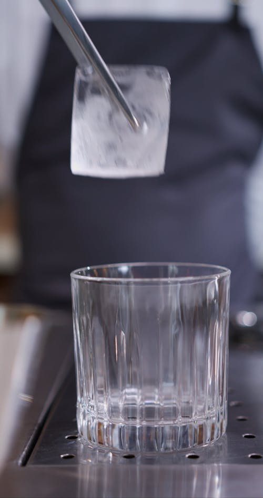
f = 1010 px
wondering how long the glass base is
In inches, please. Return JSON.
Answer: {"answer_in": 2.9}
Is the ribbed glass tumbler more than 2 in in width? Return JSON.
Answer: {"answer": true}
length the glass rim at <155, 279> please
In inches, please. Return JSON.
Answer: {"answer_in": 3.2}
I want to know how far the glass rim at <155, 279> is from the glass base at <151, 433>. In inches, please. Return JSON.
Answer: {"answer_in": 3.1}
